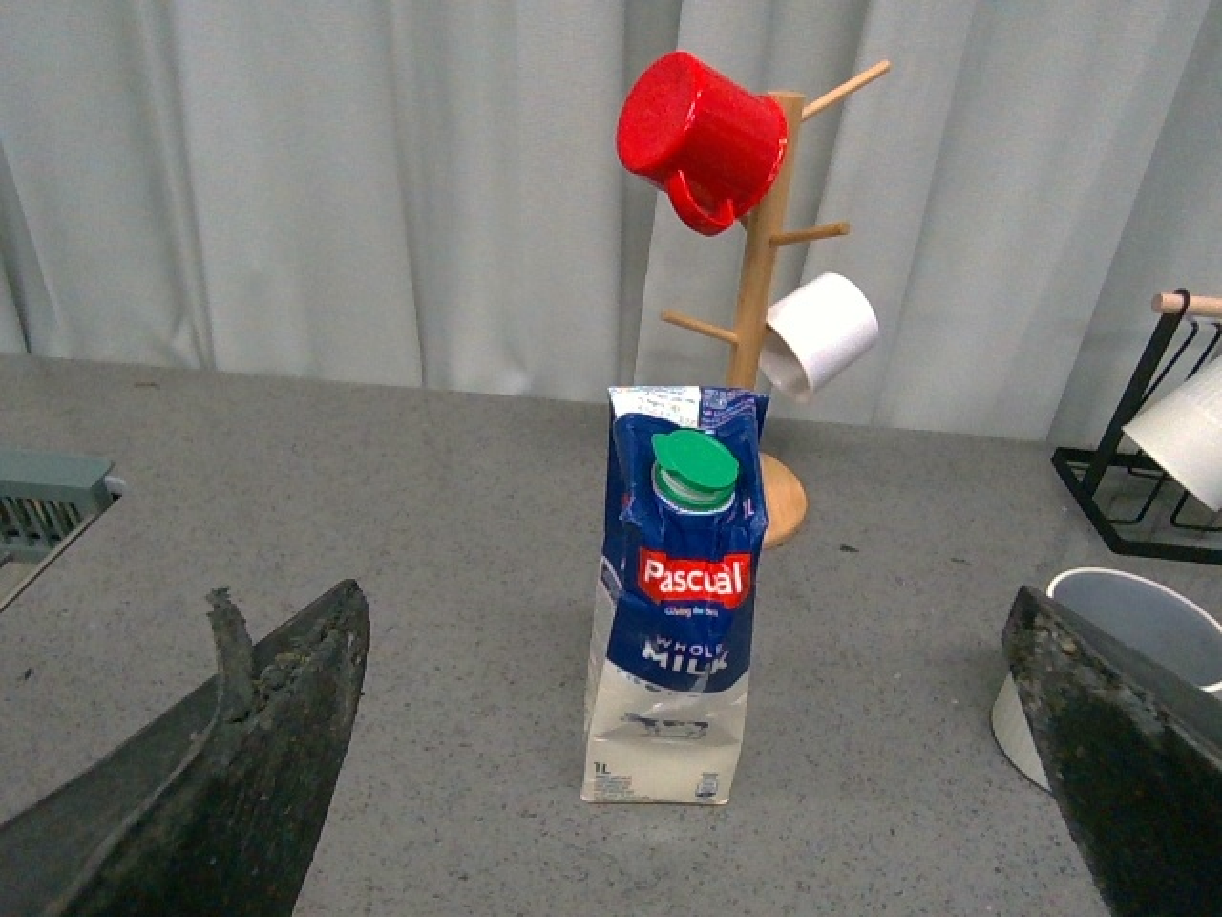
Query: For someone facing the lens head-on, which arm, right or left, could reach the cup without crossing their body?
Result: left
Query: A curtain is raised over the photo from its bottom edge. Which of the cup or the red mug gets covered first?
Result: the cup
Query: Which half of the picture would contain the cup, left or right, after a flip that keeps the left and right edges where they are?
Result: right
